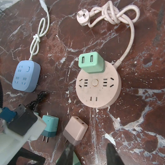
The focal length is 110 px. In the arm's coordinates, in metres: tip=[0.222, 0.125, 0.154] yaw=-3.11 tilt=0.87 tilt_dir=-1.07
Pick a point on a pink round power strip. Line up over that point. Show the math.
Pink round power strip: pixel (98, 88)
Where the gripper would land: (121, 132)
Offset right in the image: about -0.035 m
Offset up in the image: about 0.081 m
Image right, in the arm's axes = (cos(yaw), sin(yaw)) = (cos(-3.11), sin(-3.11)) = (-1.000, -0.032)
Image up, in the arm's axes = (-sin(yaw), cos(yaw)) = (0.032, -1.000)
Move = offset right * image right + offset up * image up = -0.035 * (-1.000, -0.032) + 0.081 * (0.032, -1.000) = (0.038, -0.080) m
Goal = tip + move = (0.222, 0.125) + (0.038, -0.080) = (0.260, 0.045) m
Distance to move = sqrt(0.038^2 + (-0.080)^2) = 0.089 m
Lined up before the move (within 0.02 m)? 0.089 >= 0.02, so no
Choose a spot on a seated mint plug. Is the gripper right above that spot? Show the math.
Seated mint plug: pixel (90, 62)
Where the gripper would land: (121, 132)
Offset right in the image: about -0.030 m
Offset up in the image: about 0.117 m
Image right, in the arm's axes = (cos(yaw), sin(yaw)) = (cos(-3.11), sin(-3.11)) = (-1.000, -0.032)
Image up, in the arm's axes = (-sin(yaw), cos(yaw)) = (0.032, -1.000)
Move = offset right * image right + offset up * image up = -0.030 * (-1.000, -0.032) + 0.117 * (0.032, -1.000) = (0.034, -0.116) m
Goal = tip + move = (0.222, 0.125) + (0.034, -0.116) = (0.256, 0.009) m
Distance to move = sqrt(0.034^2 + (-0.116)^2) = 0.121 m
Lined up (within 0.02 m)? 0.121 >= 0.02, so no
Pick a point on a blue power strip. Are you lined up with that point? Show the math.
Blue power strip: pixel (26, 76)
Where the gripper would land: (121, 132)
Offset right in the image: about -0.280 m
Offset up in the image: about 0.150 m
Image right, in the arm's axes = (cos(yaw), sin(yaw)) = (cos(-3.11), sin(-3.11)) = (-1.000, -0.032)
Image up, in the arm's axes = (-sin(yaw), cos(yaw)) = (0.032, -1.000)
Move = offset right * image right + offset up * image up = -0.280 * (-1.000, -0.032) + 0.150 * (0.032, -1.000) = (0.285, -0.141) m
Goal = tip + move = (0.222, 0.125) + (0.285, -0.141) = (0.507, -0.016) m
Distance to move = sqrt(0.285^2 + (-0.141)^2) = 0.318 m
Lined up (within 0.02 m)? 0.318 >= 0.02, so no
